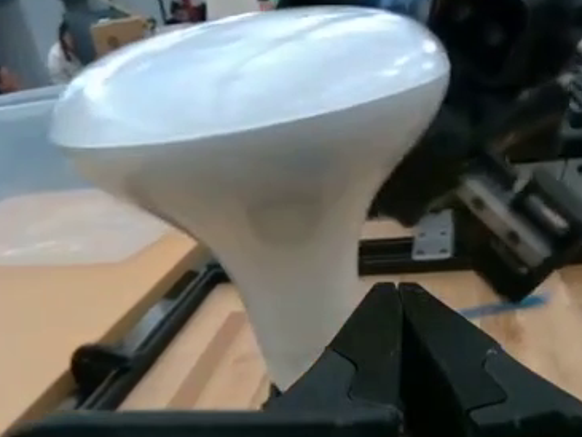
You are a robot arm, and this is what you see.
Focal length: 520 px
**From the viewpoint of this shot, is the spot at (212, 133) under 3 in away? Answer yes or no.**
no

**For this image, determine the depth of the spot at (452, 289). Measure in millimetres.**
around 591 mm

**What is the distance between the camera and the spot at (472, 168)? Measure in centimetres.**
around 26.5 cm

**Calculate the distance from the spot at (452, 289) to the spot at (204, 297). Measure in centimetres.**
around 31.4 cm

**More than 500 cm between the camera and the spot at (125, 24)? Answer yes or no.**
no

